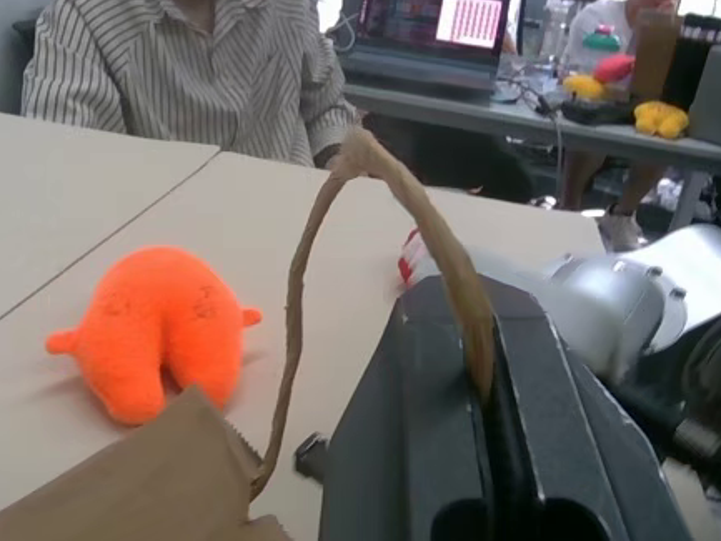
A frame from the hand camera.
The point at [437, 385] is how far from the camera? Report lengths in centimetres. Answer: 7 centimetres, roughly.
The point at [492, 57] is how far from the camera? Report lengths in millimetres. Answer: Looks like 1207 millimetres.
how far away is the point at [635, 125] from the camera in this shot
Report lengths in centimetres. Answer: 109 centimetres, roughly.
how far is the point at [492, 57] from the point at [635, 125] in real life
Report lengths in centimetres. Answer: Straight line: 29 centimetres.
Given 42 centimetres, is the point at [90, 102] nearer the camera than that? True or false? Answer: false
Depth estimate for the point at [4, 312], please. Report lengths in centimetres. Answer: Somewhere near 44 centimetres.
